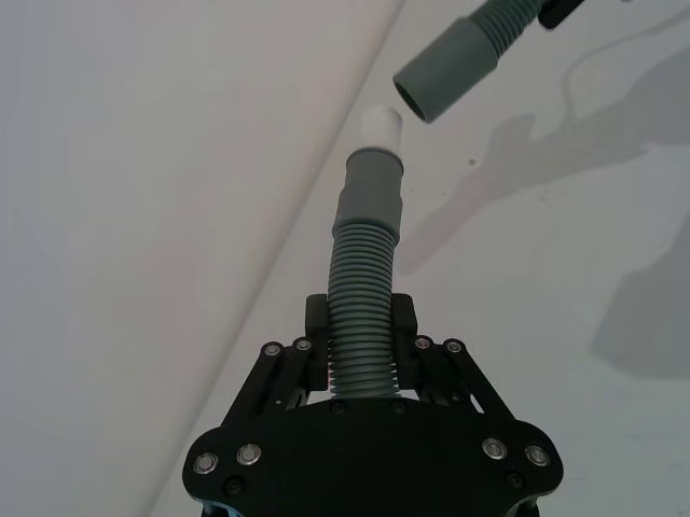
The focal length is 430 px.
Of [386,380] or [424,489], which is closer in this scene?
[424,489]

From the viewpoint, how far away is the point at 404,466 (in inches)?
3.82

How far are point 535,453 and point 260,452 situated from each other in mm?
67

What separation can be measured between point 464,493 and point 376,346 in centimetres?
6.6

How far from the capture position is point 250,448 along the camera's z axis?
0.102m

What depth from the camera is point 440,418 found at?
11.2 centimetres

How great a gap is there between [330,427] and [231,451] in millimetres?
25

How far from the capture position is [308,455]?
0.099 metres

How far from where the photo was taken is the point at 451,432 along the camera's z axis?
0.108m

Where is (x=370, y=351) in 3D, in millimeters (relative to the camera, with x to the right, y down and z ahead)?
(10, 33, 153)

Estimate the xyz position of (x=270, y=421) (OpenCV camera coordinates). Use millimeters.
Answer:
(-19, 42, 109)

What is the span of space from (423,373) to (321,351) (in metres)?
0.036

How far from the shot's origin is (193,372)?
45.6 centimetres

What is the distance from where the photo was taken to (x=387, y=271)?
166 mm

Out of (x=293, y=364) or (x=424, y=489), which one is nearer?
(x=424, y=489)

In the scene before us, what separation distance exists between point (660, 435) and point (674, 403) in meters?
0.018

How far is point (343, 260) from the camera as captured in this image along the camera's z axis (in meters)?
0.166

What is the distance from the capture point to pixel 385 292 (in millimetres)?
163

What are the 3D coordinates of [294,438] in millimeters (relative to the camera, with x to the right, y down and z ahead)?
(-12, 44, 104)

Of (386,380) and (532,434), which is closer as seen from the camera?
(532,434)

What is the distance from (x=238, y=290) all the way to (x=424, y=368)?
1.144 ft
